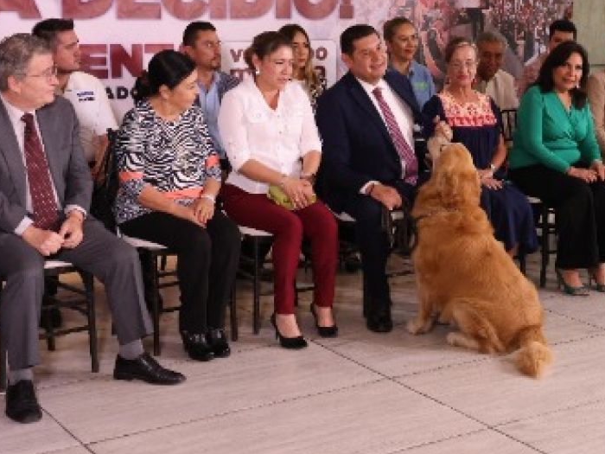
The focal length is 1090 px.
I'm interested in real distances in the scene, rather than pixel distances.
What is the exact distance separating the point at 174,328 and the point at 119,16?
1.89m

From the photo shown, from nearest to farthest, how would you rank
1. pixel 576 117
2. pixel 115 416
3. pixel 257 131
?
pixel 115 416 → pixel 257 131 → pixel 576 117

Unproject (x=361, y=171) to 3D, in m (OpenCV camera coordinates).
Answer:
(0.28, -0.26, 5.06)

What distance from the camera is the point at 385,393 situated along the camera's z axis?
4103mm

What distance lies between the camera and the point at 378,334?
486cm

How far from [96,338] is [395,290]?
5.82ft

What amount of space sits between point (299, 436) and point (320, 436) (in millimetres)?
69

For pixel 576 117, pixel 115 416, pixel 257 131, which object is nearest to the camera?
pixel 115 416

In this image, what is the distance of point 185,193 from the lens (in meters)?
4.52

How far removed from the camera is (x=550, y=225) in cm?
569

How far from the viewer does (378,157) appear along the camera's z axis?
5.04 m

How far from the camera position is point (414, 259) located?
186 inches

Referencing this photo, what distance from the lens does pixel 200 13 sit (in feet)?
20.0

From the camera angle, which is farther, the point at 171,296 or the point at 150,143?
the point at 171,296

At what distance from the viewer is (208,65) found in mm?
5625

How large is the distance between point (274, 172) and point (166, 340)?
2.81ft

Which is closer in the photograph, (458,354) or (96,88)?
(458,354)

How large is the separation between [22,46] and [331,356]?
1.73 metres

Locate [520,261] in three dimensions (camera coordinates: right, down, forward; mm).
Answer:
(1128, 180, 5587)

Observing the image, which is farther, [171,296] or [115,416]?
[171,296]

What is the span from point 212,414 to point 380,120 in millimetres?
1733

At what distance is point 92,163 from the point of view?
5.22m

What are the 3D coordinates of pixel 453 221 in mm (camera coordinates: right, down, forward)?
(630, -21, 4531)
